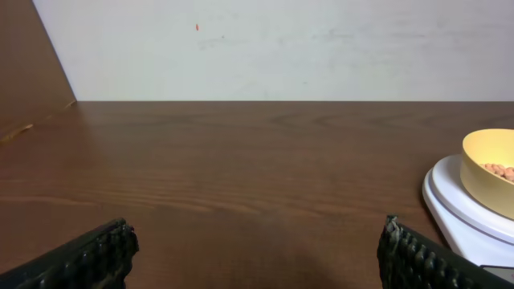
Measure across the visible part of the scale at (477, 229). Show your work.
Actual size ≈ 5.3 cm
Opposite edges: (449, 244), (490, 210)
Apparent size = sqrt((490 - 449)^2 + (244 - 210)^2) = 53 px
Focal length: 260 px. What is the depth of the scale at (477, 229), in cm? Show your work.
Distance from the camera = focal length * actual size / apparent size = 260 * 5.3 / 53 = 26.0 cm
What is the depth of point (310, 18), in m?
0.52
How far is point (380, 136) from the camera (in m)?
0.46
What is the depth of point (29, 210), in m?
0.34
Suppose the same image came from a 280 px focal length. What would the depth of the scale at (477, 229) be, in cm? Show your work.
Distance from the camera = focal length * actual size / apparent size = 280 * 5.3 / 53 = 28.0 cm
